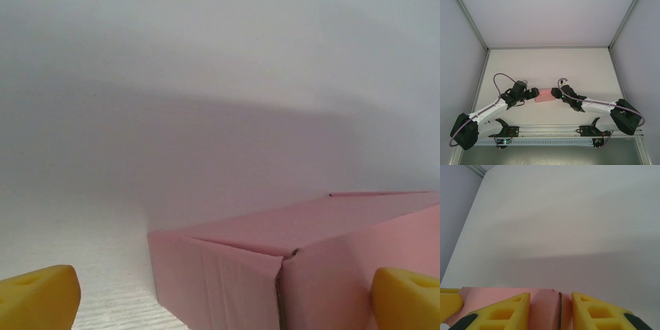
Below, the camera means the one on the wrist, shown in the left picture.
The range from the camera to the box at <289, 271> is 7.7 centimetres.
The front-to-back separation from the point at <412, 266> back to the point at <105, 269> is 4.6 centimetres.
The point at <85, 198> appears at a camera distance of 15.0 centimetres.
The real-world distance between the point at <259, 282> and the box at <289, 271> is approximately 0.9 centimetres.
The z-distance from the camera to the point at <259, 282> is 8.0 centimetres.
